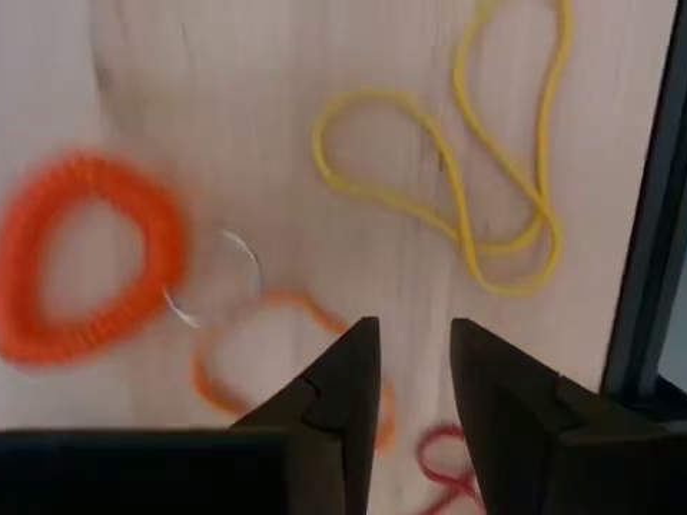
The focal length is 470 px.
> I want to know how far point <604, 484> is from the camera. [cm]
approx. 4.5 cm
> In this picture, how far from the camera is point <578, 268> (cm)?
approx. 13.8 cm
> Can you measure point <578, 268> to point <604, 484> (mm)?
approx. 105 mm
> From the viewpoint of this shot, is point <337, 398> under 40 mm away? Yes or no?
no
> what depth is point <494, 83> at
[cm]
approx. 12.1 cm
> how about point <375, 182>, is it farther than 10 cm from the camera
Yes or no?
yes
